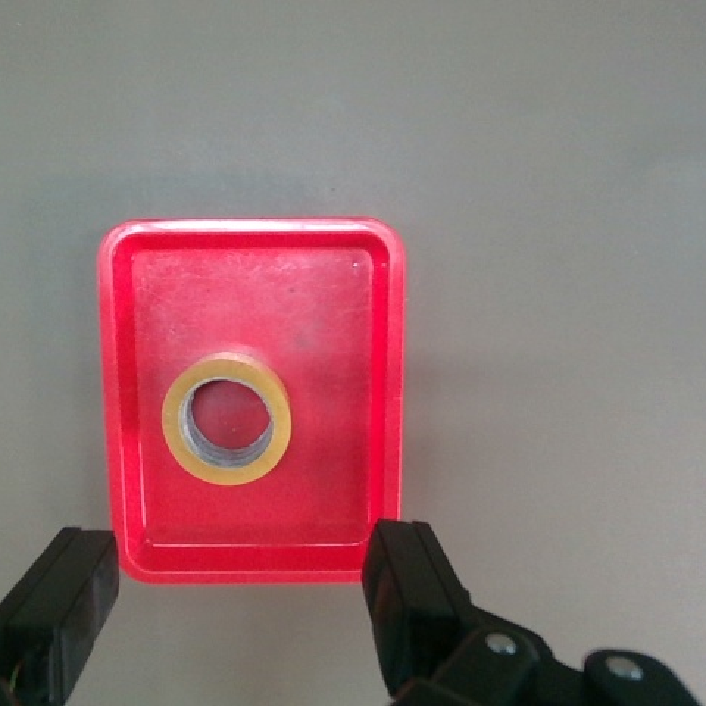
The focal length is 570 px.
Would a sleeve tailored to the red tray at pixel (296, 300) be too loose on the tape?
A: no
B: yes
Answer: B
Comparing the tape with the red tray at pixel (296, 300), is it an error to call the tape the smaller one?
A: no
B: yes
Answer: A
